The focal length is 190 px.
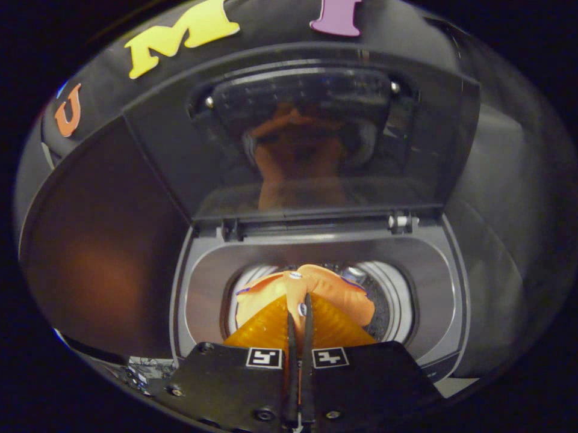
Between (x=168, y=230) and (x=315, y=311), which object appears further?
(x=168, y=230)

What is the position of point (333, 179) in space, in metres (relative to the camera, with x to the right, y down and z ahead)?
(0.053, -0.051, 0.227)

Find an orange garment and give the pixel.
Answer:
[327, 295]

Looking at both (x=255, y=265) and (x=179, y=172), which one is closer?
(x=179, y=172)

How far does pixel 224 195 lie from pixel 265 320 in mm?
200

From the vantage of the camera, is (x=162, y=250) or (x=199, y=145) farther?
(x=162, y=250)

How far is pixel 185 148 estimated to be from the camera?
20.5 centimetres

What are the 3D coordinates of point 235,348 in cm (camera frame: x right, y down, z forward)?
(-2.5, 6.5, 6.2)

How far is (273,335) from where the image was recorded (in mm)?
83

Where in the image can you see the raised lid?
(303, 138)

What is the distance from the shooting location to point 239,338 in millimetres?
79

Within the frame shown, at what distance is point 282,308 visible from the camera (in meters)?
0.113

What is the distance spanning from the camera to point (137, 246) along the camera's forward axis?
8.66 inches

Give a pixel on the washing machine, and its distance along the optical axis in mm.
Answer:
[200,288], 229 mm

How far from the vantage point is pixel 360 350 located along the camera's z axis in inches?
2.31

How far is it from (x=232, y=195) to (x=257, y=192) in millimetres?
35

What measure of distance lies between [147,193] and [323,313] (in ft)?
0.992

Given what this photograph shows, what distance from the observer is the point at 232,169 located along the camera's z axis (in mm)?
223

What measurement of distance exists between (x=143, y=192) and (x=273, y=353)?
0.988ft

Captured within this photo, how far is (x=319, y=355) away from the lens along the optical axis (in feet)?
0.195
